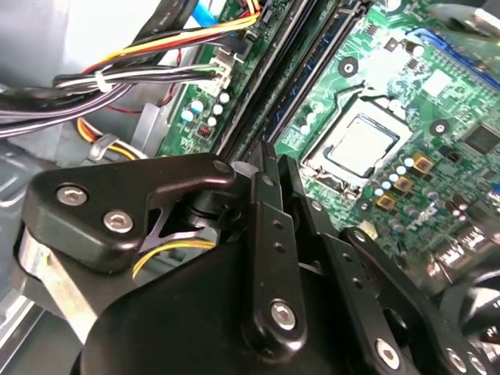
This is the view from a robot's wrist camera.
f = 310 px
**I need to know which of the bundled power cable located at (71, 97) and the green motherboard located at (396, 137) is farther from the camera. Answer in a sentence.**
Between the bundled power cable located at (71, 97) and the green motherboard located at (396, 137), the more distant from the lens is the green motherboard.

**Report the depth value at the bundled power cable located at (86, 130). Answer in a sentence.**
Relative to the camera, the bundled power cable located at (86, 130) sits at a depth of 191 millimeters.

